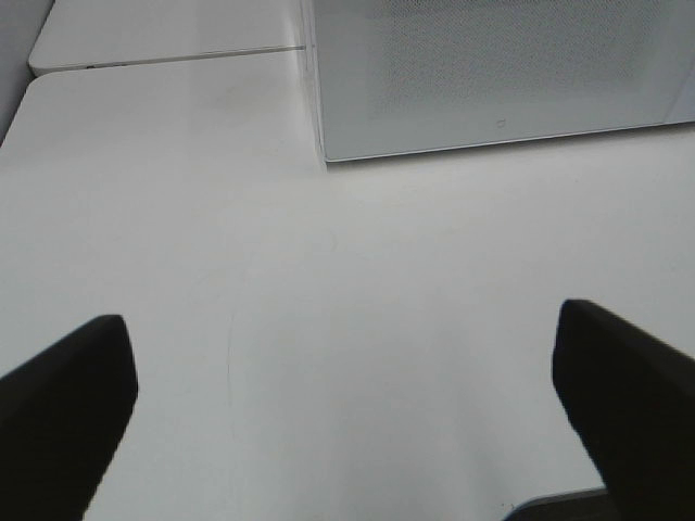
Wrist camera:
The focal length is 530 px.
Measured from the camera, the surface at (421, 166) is 55 centimetres away.
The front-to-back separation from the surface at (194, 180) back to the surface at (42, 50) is 17 centimetres.
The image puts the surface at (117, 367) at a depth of 11 centimetres.
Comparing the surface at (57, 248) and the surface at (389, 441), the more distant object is the surface at (57, 248).
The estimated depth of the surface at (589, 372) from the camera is 11 centimetres.
